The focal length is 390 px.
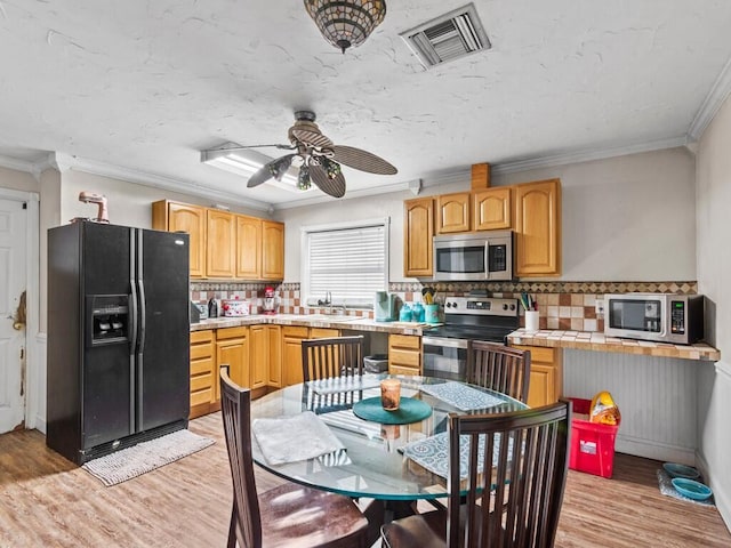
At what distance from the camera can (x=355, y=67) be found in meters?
2.03

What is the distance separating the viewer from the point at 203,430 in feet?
11.4

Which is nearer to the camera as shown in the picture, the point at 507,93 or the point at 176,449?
the point at 507,93

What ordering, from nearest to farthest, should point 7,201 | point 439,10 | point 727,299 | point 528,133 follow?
point 439,10 → point 727,299 → point 528,133 → point 7,201

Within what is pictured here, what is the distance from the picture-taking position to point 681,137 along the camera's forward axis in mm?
2895

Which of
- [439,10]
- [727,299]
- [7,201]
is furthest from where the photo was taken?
[7,201]

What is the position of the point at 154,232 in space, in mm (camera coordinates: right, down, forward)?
(-1784, -353, 3303)

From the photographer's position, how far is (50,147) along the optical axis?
318 cm

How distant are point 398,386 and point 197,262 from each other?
311cm

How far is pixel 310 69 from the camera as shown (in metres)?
2.04

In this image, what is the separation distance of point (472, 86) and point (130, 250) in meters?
2.80

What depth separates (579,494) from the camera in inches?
96.2

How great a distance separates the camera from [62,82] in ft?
7.18

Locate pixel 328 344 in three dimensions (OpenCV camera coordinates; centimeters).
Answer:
(-25, 47, 260)

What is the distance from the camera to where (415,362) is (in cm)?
353

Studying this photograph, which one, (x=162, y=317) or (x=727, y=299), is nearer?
(x=727, y=299)

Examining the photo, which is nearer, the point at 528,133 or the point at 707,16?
the point at 707,16

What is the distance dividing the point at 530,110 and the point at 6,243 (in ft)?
14.5

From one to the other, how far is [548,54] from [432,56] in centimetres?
57

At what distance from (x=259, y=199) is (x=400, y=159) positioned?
2280 millimetres

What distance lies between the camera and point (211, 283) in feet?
15.0

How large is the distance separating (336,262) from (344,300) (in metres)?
0.50

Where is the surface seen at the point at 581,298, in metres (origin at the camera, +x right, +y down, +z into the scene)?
(1.84, 0.21, 3.31)
